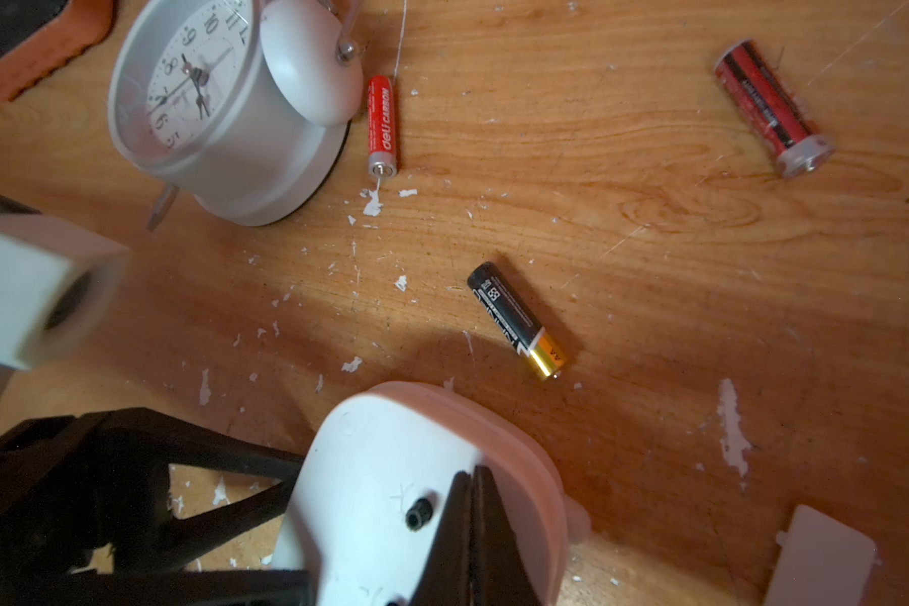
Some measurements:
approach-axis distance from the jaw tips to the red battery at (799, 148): 0.06 m
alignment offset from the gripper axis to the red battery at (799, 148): right by 0.10 m; up by 0.08 m
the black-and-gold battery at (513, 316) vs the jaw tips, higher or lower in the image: higher
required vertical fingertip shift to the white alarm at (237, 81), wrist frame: up by 0.10 m
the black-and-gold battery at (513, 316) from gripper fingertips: 0.06 m
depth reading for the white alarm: 0.14 m
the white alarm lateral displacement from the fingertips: left by 0.10 m
